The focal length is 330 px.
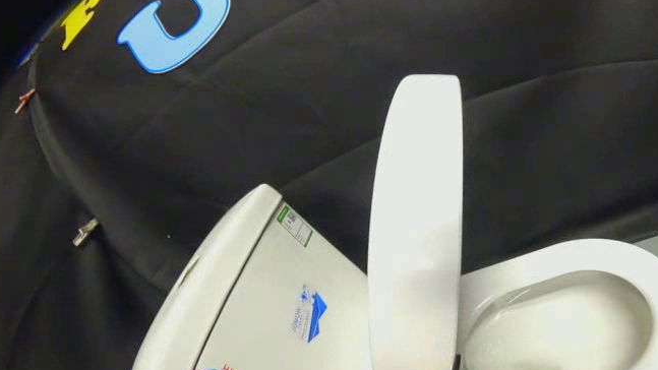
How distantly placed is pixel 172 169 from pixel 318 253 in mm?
572

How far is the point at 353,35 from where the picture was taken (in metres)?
0.62

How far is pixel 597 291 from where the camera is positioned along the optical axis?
0.34m

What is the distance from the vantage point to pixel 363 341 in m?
0.45

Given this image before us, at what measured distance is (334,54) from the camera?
645 mm

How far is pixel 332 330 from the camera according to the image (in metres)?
0.43

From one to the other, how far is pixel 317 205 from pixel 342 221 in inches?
3.06

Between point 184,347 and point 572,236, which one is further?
point 572,236

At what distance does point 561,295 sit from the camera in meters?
0.38

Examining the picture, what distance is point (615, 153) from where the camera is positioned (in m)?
0.59

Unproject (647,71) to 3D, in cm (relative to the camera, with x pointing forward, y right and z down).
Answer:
(46.8, 65.4, -37.4)

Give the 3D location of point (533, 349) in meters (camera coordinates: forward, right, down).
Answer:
(0.368, 0.294, 0.278)

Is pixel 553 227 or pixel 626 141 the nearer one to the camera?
pixel 626 141

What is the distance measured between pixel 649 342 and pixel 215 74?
0.95 meters

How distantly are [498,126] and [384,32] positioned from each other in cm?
33.7

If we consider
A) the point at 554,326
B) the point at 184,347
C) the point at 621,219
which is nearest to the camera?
the point at 184,347

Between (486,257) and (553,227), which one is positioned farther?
(486,257)

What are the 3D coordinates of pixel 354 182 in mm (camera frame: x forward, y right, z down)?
(785, 59, -7)

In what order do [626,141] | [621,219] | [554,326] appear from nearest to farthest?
[554,326] → [626,141] → [621,219]

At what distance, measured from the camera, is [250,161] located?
2.638 feet

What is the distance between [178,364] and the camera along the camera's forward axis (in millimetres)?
259

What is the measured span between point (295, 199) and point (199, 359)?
57.9 cm

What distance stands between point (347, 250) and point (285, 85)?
51.5 centimetres
